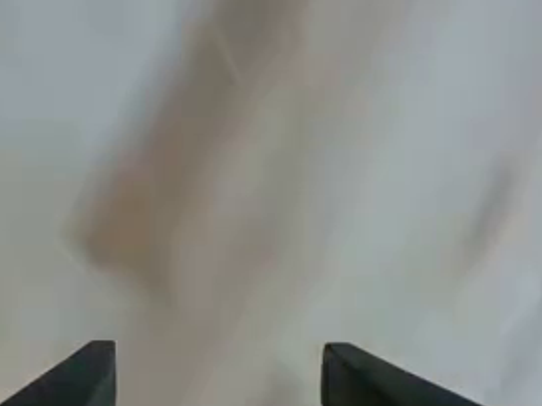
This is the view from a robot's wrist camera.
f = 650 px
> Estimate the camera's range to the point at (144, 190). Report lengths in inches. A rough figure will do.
Approximately 9 inches.
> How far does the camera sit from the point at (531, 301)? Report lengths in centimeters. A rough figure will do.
Close to 28 centimeters.
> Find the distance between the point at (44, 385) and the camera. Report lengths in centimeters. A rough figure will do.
I'd estimate 8 centimeters.
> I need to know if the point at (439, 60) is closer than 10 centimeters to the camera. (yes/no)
No
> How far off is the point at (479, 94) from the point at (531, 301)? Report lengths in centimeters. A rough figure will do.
It's about 9 centimeters.
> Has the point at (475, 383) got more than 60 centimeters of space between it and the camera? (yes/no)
No
